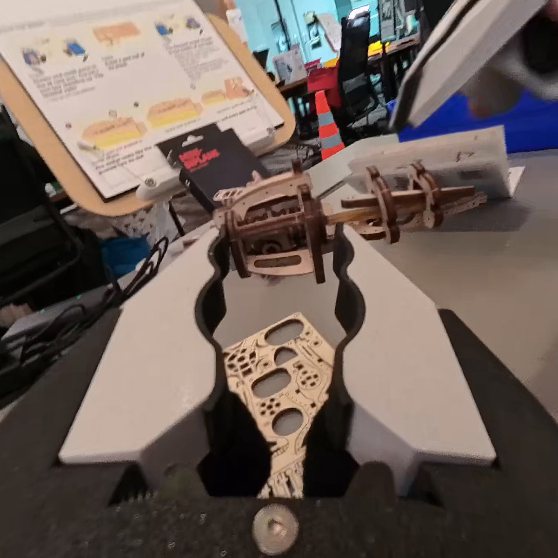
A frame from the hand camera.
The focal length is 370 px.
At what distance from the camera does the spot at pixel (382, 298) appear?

approximately 9.8 centimetres

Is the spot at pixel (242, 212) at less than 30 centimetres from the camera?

yes

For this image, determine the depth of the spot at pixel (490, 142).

approximately 35.9 centimetres

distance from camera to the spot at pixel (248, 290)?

approximately 41.7 centimetres

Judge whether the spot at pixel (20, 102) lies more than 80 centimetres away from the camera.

no

